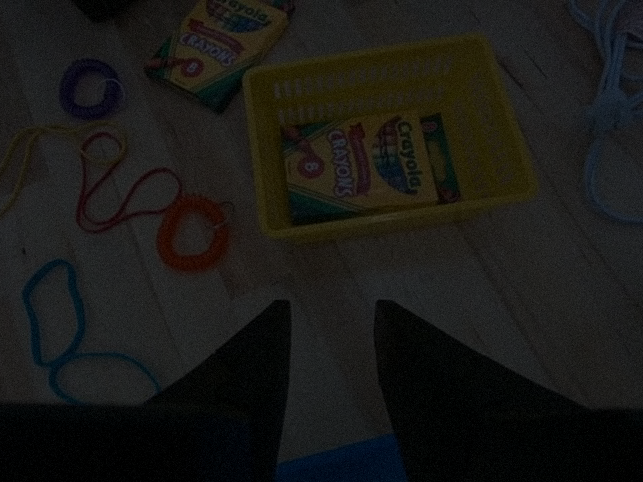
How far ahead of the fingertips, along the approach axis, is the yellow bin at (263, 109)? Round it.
Around 20 centimetres.
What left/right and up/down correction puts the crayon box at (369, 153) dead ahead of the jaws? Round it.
Right 4 centimetres / up 1 centimetre.
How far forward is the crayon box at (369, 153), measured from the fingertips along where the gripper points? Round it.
Around 20 centimetres.
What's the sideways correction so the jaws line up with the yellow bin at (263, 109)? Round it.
Left 3 centimetres.
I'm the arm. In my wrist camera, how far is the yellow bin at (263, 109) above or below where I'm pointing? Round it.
Up 4 centimetres.
